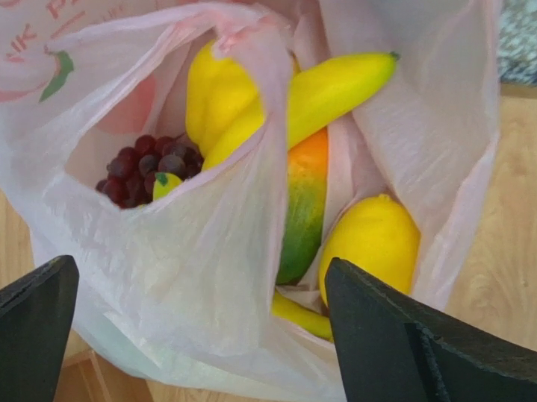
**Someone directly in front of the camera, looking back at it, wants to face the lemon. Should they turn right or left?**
left

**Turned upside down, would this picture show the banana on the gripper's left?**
yes

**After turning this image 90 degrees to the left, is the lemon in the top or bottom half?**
top

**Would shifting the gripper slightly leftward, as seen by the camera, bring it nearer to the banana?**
no

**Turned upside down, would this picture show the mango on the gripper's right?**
no

